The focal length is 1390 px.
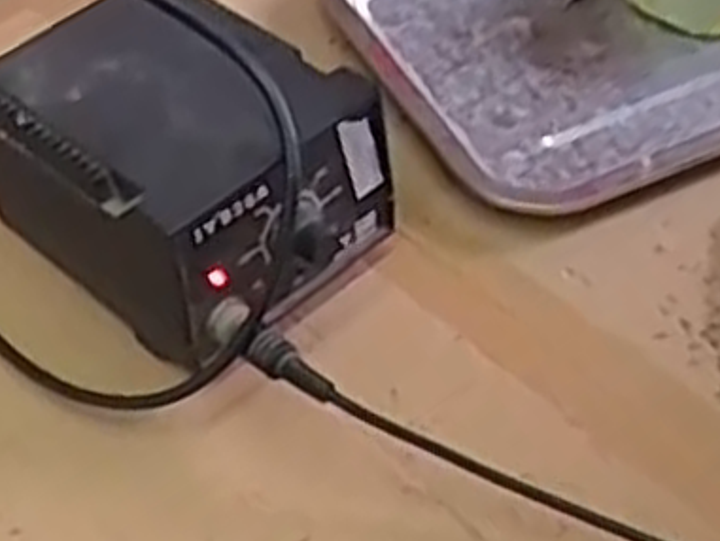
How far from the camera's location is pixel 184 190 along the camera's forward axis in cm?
51.5

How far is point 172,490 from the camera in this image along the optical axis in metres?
0.531

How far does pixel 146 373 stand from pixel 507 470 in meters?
0.149

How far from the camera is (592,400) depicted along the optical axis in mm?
557

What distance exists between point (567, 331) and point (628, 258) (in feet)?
0.172

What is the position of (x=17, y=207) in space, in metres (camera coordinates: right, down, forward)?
(-0.148, -0.027, 0.605)

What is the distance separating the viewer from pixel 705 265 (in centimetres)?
60.8

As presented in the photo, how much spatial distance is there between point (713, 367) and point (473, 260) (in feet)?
0.367

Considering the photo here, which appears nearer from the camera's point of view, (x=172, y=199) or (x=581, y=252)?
(x=172, y=199)

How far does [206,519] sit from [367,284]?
0.125 metres

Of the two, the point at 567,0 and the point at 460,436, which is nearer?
the point at 460,436

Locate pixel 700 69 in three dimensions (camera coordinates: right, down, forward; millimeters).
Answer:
(166, -98, 685)

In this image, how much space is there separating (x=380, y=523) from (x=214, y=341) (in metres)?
0.095

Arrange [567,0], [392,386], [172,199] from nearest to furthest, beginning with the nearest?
[172,199]
[392,386]
[567,0]

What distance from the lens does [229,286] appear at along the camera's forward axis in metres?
0.543

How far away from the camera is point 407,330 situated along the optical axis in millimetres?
576

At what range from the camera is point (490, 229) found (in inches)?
24.32

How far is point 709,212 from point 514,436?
0.504 feet

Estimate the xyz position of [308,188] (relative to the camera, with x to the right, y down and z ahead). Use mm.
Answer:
(-20, -32, 552)

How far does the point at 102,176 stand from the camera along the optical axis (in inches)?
21.02

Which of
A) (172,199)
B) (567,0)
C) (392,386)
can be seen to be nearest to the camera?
(172,199)

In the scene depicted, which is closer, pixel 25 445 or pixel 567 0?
pixel 25 445

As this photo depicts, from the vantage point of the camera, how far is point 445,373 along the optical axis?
1.856ft
